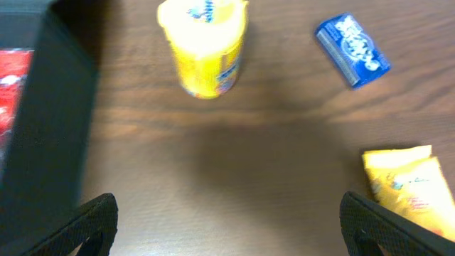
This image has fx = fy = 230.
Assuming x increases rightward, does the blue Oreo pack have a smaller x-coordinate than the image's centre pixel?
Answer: No
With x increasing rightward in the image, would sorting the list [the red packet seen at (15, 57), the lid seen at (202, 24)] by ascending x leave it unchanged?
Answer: Yes
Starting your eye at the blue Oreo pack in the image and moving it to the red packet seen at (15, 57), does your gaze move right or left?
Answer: Left
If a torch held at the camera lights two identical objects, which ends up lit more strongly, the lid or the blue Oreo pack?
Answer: The lid
